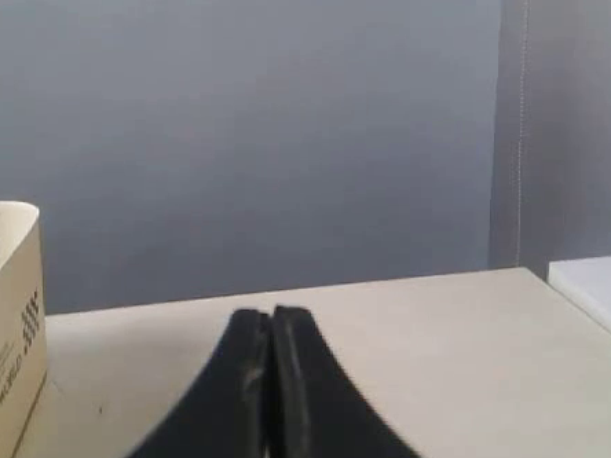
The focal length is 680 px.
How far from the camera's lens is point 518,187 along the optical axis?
3.312 feet

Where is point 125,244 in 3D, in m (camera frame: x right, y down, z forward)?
(-0.236, 0.020, 0.888)

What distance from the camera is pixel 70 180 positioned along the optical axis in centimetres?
84.6

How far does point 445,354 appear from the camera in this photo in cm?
57.5

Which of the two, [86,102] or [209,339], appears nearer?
[209,339]

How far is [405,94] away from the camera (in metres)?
0.884

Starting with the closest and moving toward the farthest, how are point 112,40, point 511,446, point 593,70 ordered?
point 511,446 → point 112,40 → point 593,70

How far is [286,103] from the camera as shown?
859 mm

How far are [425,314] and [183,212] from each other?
1.243ft

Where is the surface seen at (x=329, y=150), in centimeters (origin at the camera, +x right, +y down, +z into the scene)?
(3.2, -10.4, 89.1)

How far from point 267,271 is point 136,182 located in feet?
0.708

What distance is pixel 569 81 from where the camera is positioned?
96.5 centimetres

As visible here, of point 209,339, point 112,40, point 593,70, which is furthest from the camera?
point 593,70

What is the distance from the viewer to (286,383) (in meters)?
0.092

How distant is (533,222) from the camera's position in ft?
3.397

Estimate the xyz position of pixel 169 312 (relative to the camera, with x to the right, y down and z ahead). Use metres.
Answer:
(-0.131, 0.081, 0.660)

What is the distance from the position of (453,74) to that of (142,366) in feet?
1.821

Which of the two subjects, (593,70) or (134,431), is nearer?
(134,431)

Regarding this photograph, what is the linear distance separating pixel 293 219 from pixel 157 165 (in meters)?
0.195

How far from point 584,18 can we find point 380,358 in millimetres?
627

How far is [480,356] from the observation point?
57.1 centimetres

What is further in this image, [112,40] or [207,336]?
[112,40]

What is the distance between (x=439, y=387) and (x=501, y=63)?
1.827ft
